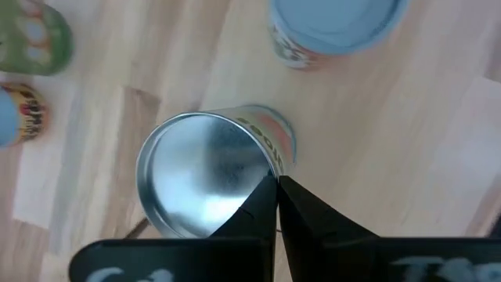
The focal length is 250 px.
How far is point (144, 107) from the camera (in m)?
0.258
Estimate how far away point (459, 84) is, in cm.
23.8
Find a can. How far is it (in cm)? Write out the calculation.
Position in the image: (23, 105)
Edges: (24, 84), (24, 141)
Size in pixels = 141 - 84 = 57 px
True size ≈ 5.7 cm
Depth = focal length * true size / size in pixels = 250 * 5.7 / 57 = 25.0 cm
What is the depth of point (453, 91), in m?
0.240
